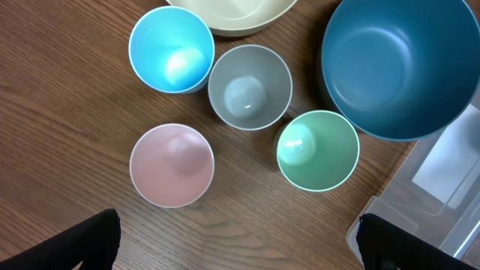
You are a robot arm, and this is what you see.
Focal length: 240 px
What's the approach-axis offset to the pink cup seen at (172, 162) from the fingertips? Answer: 18.0cm
How far forward, along the gripper's axis, is the light blue cup seen at (170, 45) from the tips of the jaws? Answer: 22.5cm
What translation, sideways and vertical only, points the jaws at the light blue cup seen at (170, 45)? Answer: left: 8.1cm and up: 4.3cm
How far does the TCP still need to travel forward to reach the level of the green cup seen at (317, 143)? Answer: 19.8cm
Does the pink cup seen at (172, 162) appear on the left or right relative to the tool tip? Answer: left
Do I correct left or right to get aligned with the green cup seen at (317, 143)? Answer: right
